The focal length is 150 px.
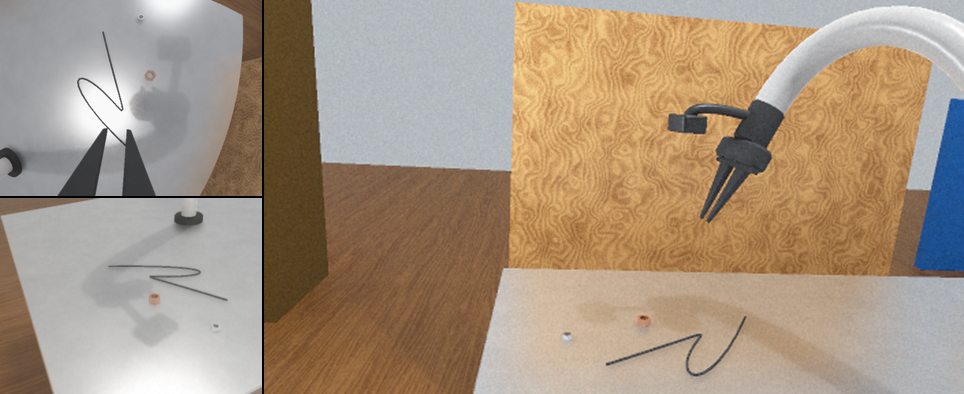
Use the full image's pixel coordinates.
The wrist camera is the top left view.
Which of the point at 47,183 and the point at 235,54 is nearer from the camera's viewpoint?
the point at 235,54

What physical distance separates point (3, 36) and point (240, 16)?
25.72 inches

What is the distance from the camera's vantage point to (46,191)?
1.043 ft

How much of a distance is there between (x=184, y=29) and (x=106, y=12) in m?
0.172

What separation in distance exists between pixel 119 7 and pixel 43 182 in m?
0.483

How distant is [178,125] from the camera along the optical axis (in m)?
0.299

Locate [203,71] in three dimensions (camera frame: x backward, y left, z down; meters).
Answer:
(-0.290, -0.154, -0.054)

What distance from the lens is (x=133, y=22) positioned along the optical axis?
284 millimetres

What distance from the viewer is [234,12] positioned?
0.909ft

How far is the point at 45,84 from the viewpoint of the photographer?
0.296 m

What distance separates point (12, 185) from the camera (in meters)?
0.322

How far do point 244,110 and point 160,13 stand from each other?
0.601m

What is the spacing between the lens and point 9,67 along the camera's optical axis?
0.294m

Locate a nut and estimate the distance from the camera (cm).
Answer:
(153, 74), 28.2 cm

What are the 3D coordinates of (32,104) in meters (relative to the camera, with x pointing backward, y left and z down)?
(-0.300, 0.230, 0.019)

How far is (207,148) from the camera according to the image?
0.303m
